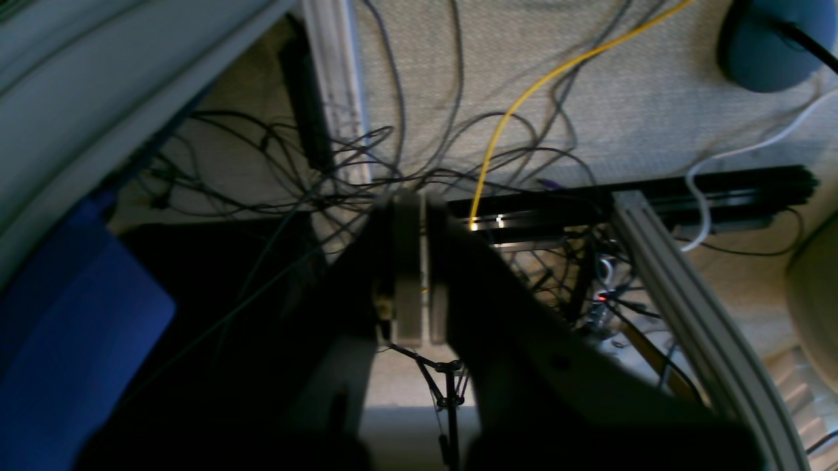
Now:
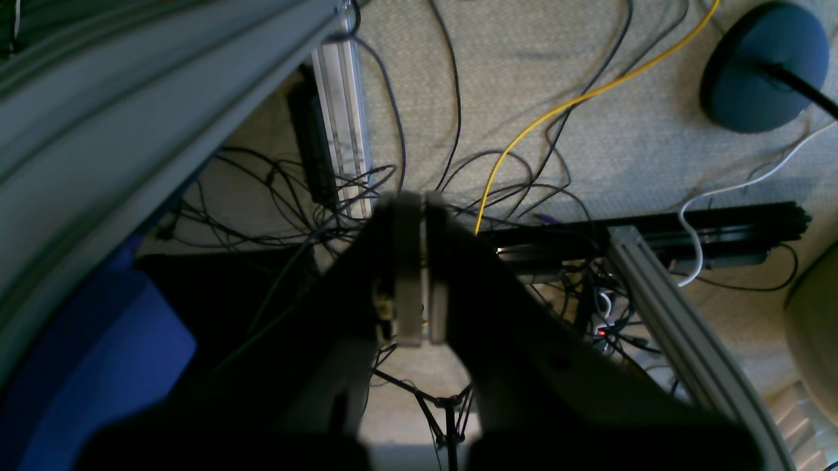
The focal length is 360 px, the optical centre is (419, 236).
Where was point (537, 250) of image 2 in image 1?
[540, 216]
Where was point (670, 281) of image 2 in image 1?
[674, 247]
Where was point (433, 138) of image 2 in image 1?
[433, 99]
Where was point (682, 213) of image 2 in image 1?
[690, 177]
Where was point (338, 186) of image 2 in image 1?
[334, 150]
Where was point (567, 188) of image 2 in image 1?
[572, 152]
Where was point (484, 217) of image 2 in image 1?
[486, 183]
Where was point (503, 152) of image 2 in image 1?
[506, 113]
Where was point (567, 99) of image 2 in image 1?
[576, 54]
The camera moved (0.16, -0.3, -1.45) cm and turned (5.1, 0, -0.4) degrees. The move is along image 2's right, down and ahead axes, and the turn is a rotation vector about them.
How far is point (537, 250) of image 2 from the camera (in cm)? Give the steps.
In image 1: (540, 216)
Lens distortion: small
With the camera's turn undone = (540, 216) rotated by (-5.1, 0, 0.4) degrees = (540, 249)
Disparity in x = 540 − 537 = 3 px, too small to triangulate
Depth ≈ 82.8 cm
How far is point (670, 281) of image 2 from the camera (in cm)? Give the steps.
In image 1: (674, 247)
Lens distortion: small
With the camera's turn undone = (674, 247) rotated by (-5.1, 0, 0.4) degrees = (676, 281)
Disparity in x = 676 − 670 = 6 px, too small to triangulate
Depth ≈ 69.7 cm
